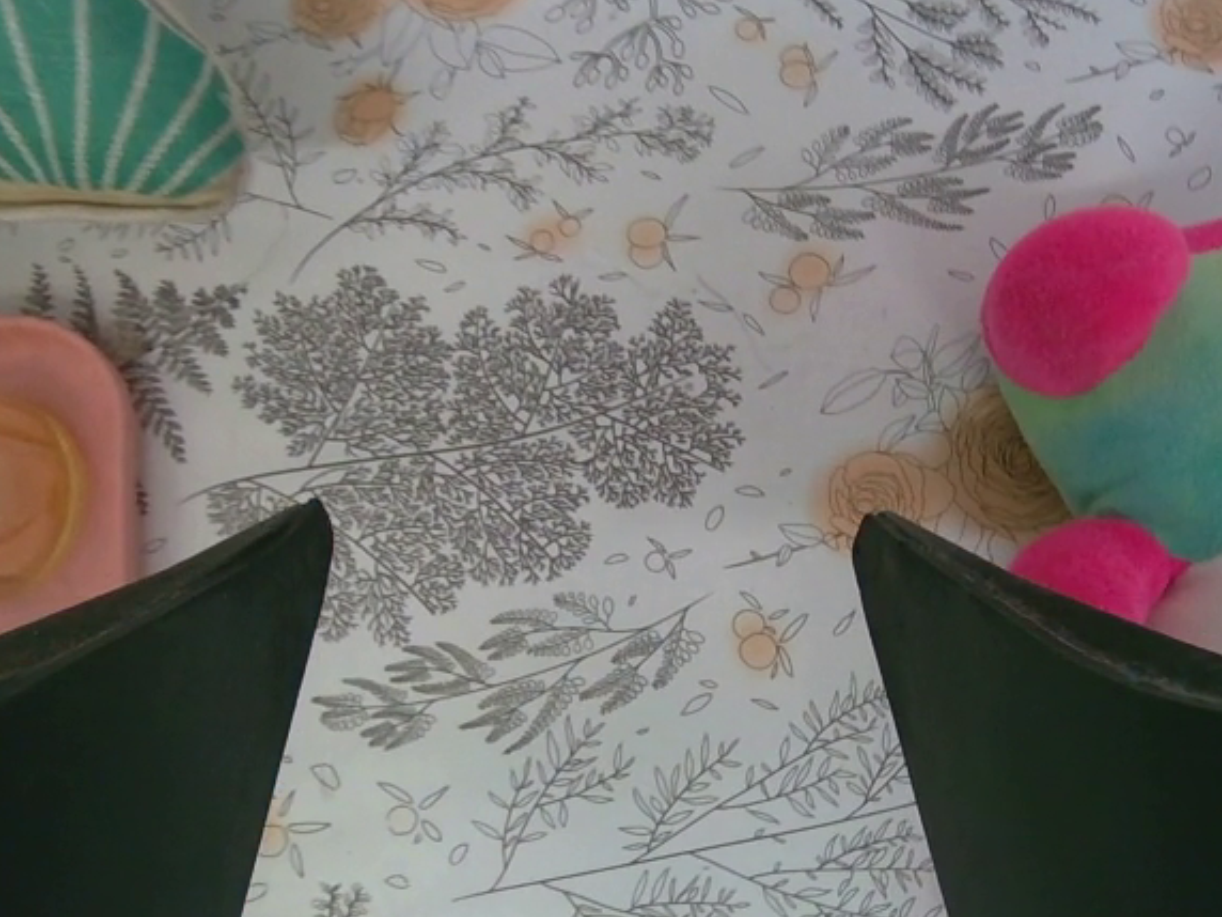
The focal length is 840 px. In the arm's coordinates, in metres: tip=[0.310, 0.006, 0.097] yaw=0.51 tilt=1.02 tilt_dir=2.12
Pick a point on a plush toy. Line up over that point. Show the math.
Plush toy: pixel (1131, 323)
Spot straight below the gripper: (614, 538)
Offset right in the picture: about 0.110 m
Offset up in the picture: about 0.043 m
Picture right, in the arm's axes = (cos(yaw), sin(yaw)) = (cos(0.51), sin(0.51)) = (0.873, 0.488)
Picture up, in the arm's axes = (-sin(yaw), cos(yaw)) = (-0.488, 0.873)
Move = offset right * picture right + offset up * picture up = 0.110 * (0.873, 0.488) + 0.043 * (-0.488, 0.873) = (0.075, 0.091) m
New position = tip + move = (0.310, 0.006) + (0.075, 0.091) = (0.385, 0.097) m
Distance to move = sqrt(0.075^2 + 0.091^2) = 0.118 m
Lined up before moving (within 0.02 m)? 0.118 >= 0.02, so no
